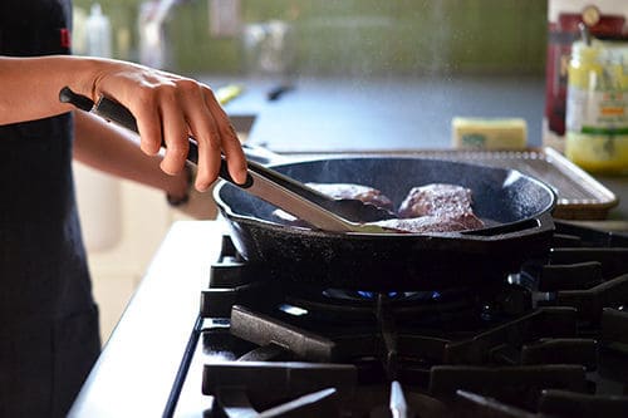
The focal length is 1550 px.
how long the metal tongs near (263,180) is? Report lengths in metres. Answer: 0.297 metres.
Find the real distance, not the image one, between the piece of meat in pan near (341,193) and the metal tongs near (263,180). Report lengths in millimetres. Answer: 186 millimetres.
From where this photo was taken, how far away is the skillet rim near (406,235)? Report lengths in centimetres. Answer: 122.8 centimetres.
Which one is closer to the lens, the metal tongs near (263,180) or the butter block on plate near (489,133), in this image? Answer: The metal tongs.
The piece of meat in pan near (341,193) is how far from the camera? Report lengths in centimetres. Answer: 145.2 centimetres.
